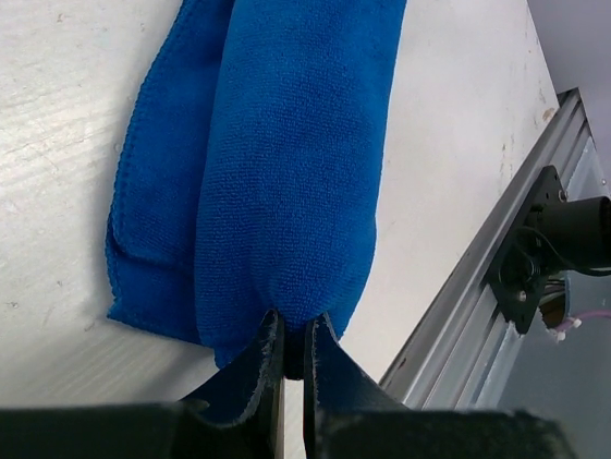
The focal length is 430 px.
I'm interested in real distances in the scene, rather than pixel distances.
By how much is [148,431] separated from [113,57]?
0.165 meters

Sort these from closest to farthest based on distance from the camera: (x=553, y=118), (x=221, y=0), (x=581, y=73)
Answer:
(x=221, y=0), (x=553, y=118), (x=581, y=73)

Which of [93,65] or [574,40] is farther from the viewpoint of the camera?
[574,40]

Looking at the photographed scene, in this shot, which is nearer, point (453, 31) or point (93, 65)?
point (93, 65)

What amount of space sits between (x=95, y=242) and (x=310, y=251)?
0.256 ft

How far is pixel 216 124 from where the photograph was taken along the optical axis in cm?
15.0

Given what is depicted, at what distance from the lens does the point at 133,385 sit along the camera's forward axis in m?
0.152

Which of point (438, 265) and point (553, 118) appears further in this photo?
point (553, 118)

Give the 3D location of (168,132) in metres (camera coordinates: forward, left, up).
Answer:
(0.165, 0.052, 0.037)

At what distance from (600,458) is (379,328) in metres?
0.390

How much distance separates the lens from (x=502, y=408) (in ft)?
0.108

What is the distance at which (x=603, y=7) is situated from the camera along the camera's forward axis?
1.615 ft

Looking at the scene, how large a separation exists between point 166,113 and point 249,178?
0.180 feet

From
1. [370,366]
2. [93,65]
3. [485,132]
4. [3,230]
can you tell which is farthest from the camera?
[485,132]

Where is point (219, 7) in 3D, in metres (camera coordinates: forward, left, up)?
(0.185, 0.037, 0.095)

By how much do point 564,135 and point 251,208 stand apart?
1.636 ft

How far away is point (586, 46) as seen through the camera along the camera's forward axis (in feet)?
1.719

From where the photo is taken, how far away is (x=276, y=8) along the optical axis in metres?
0.143

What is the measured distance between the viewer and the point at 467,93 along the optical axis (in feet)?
1.151

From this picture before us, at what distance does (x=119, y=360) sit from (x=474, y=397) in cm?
24.5

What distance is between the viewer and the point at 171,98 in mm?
169

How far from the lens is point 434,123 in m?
0.308

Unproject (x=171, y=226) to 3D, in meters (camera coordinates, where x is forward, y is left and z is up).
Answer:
(0.158, 0.049, 0.001)
